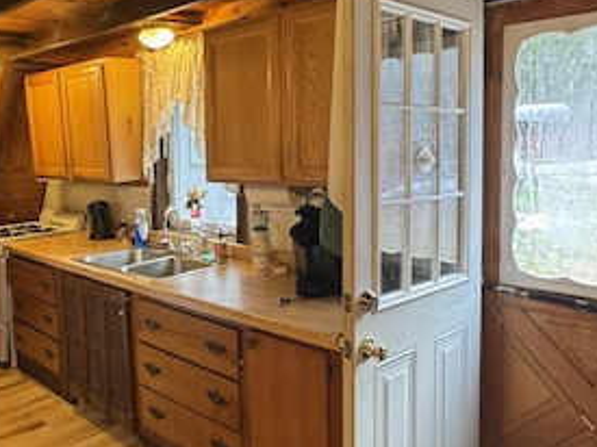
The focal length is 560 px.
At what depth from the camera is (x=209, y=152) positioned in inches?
107

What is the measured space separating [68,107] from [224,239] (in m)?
1.48

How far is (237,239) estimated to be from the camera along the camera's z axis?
3.06 metres

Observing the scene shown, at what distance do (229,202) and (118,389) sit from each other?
1.20 m

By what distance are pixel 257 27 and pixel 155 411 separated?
183 cm

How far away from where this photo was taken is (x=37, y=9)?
9.36ft

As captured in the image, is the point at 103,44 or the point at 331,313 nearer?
the point at 331,313

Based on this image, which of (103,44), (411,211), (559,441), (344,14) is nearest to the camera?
(344,14)

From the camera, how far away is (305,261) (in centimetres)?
234

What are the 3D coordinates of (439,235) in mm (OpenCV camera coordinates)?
(480, 31, 2082)

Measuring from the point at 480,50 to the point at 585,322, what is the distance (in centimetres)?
103

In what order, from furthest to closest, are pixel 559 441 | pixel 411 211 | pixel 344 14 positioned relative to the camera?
pixel 559 441
pixel 411 211
pixel 344 14

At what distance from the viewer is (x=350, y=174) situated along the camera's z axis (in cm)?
165

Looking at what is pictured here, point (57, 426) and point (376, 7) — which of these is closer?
point (376, 7)

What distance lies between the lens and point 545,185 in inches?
85.0

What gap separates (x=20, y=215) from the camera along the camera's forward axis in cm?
429

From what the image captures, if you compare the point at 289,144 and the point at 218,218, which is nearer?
the point at 289,144

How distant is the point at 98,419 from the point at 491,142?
2.44 metres

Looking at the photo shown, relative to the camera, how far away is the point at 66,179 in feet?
12.0

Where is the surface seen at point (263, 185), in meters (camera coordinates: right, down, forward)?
(-0.20, -0.21, 2.88)

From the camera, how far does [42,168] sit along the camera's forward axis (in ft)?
12.5

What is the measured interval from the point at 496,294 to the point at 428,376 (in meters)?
0.48

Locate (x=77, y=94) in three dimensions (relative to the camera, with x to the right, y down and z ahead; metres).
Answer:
(-1.47, -0.85, 3.42)
